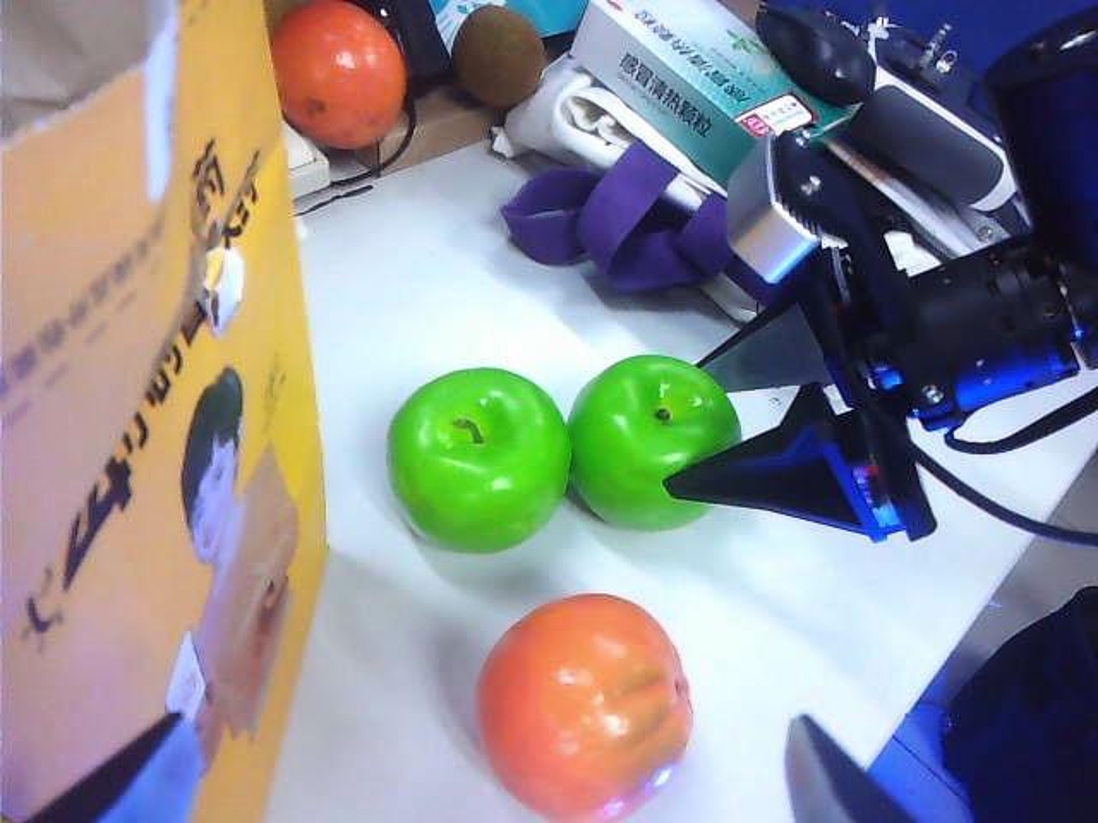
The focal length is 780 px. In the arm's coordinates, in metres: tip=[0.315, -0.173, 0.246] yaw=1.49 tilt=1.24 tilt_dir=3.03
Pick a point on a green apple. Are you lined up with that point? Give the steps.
Green apple: at (654, 415)
Where the gripper would land if it went straight down: below the image
Error right in the image ≈ 0.064 m
Error up in the image ≈ 0.198 m
Image right, in the arm's axes = (cos(yaw), sin(yaw)) = (cos(1.49), sin(1.49)) = (0.081, 0.997)
Image up, in the arm's axes = (-sin(yaw), cos(yaw)) = (-0.997, 0.081)
Move = error right * image right + error up * image up = 0.064 * (0.081, 0.997) + 0.198 * (-0.997, 0.081) = (-0.192, 0.080) m
Goal = tip + move = (0.315, -0.173) + (-0.192, 0.080) = (0.123, -0.093) m
Length of the move = sqrt((-0.192)^2 + 0.080^2) = 0.208 m
Lined up (within 0.02 m)? 0.208 >= 0.02, so no
